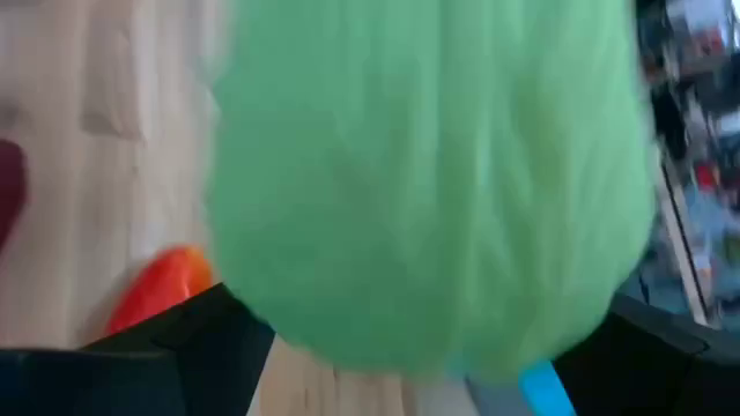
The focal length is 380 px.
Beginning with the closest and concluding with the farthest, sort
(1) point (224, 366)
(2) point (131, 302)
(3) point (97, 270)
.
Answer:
(1) point (224, 366), (2) point (131, 302), (3) point (97, 270)

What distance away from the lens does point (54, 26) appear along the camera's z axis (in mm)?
269

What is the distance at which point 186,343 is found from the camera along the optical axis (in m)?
0.06

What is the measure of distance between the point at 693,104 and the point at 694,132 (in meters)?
0.19

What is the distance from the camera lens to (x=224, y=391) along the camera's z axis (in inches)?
2.92

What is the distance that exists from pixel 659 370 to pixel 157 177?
0.32 m

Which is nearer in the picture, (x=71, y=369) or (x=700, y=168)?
(x=71, y=369)

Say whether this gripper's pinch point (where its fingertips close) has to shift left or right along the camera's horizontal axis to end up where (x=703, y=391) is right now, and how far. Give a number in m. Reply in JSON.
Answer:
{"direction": "right", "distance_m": 0.039}

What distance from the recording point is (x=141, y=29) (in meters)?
0.31

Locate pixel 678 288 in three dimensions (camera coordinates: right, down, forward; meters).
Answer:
(2.170, 0.547, 2.643)

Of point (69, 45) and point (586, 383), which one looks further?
point (69, 45)

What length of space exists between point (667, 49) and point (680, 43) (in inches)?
2.87

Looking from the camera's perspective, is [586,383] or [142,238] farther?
[142,238]

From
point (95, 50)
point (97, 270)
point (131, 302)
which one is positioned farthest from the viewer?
point (95, 50)

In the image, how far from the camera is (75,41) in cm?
27.6

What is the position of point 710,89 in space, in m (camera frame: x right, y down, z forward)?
(2.293, -0.822, 2.530)

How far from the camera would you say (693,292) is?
8.400ft

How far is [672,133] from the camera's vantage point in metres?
2.65

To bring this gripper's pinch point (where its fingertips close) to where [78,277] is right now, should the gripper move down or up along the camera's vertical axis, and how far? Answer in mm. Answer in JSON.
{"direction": "down", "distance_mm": 26}

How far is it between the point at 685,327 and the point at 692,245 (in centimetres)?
335.0

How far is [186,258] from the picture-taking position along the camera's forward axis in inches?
9.75

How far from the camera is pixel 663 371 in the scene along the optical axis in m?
0.06

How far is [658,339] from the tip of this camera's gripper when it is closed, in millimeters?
60

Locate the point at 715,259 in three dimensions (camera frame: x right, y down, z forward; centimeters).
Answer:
(235.0, 33.1, 255.6)

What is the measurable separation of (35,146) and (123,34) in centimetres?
11.5

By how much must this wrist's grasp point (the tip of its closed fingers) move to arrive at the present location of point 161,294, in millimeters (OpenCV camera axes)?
(-140, 33, 122)

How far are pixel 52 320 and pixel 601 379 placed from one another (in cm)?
29.4
